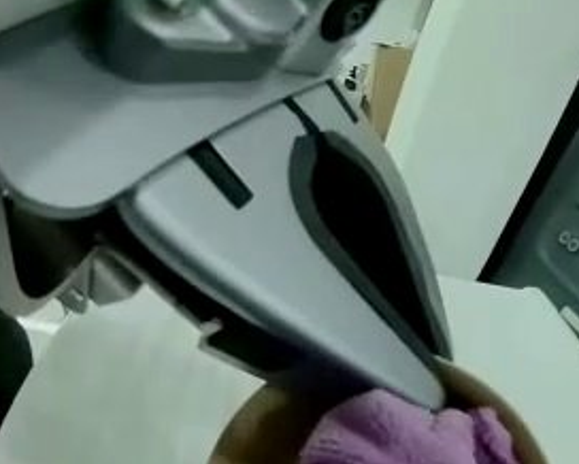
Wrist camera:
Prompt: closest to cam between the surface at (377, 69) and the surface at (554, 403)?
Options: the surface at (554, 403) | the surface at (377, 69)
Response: the surface at (554, 403)

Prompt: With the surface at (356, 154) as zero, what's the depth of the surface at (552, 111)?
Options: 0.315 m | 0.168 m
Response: 0.315 m

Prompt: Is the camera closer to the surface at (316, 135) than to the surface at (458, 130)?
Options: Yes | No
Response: Yes

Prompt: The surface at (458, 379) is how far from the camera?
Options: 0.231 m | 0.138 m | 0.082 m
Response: 0.082 m

